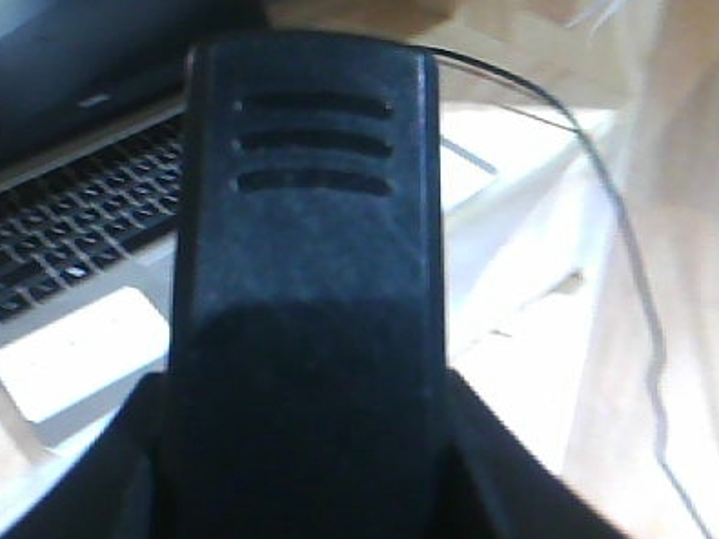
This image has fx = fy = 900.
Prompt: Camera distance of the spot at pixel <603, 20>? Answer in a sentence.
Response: Along the camera's viewing axis, the spot at pixel <603, 20> is 64.0 centimeters out.

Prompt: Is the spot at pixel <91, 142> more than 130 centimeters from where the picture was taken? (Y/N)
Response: N

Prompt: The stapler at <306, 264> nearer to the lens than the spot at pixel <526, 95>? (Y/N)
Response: Y

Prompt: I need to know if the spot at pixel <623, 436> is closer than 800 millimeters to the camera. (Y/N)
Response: N

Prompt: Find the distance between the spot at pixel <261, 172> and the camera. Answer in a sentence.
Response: Looking through the camera, the spot at pixel <261, 172> is about 9.5 centimeters away.

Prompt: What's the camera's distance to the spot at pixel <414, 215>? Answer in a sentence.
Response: Relative to the camera, the spot at pixel <414, 215> sits at a depth of 9.6 centimeters.

